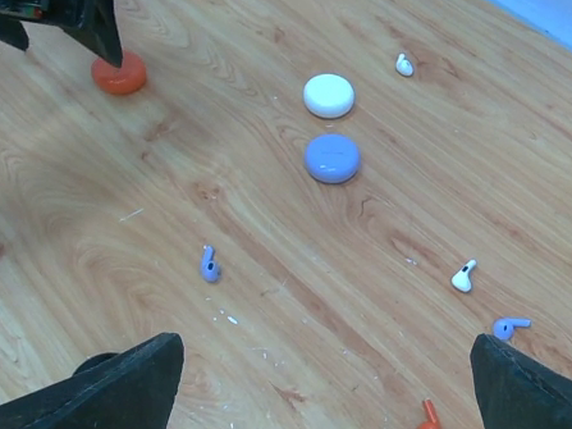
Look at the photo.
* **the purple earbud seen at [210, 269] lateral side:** left
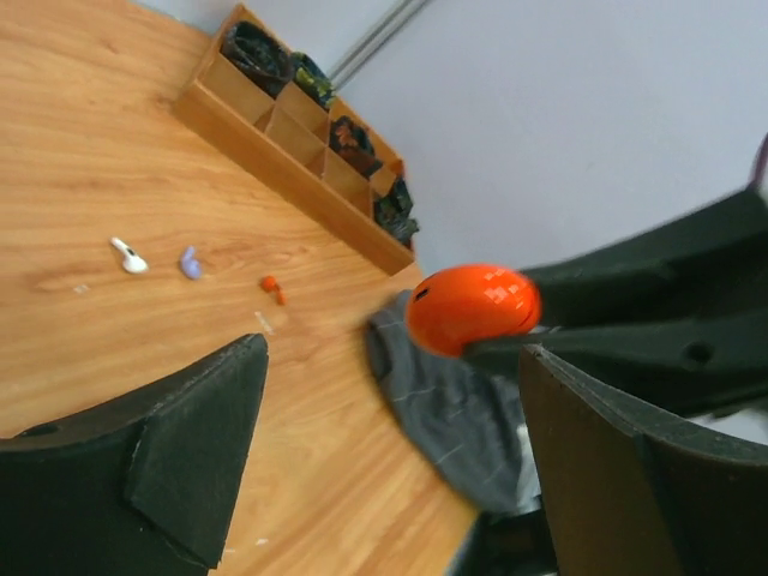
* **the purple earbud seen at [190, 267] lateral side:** left
